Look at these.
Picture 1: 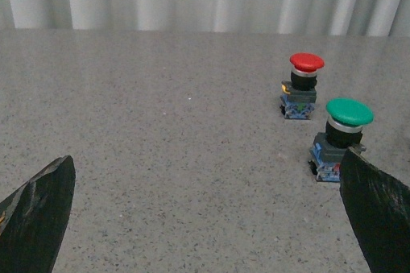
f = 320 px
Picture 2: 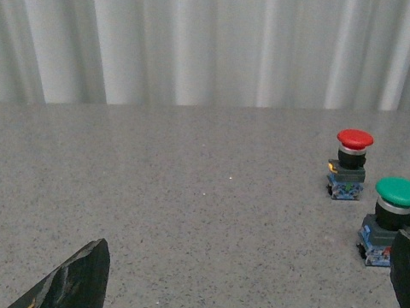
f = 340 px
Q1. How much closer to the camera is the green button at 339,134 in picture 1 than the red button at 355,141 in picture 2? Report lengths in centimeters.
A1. 7.4 cm

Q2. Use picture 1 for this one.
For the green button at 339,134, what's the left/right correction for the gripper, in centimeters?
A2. right 13.9 cm

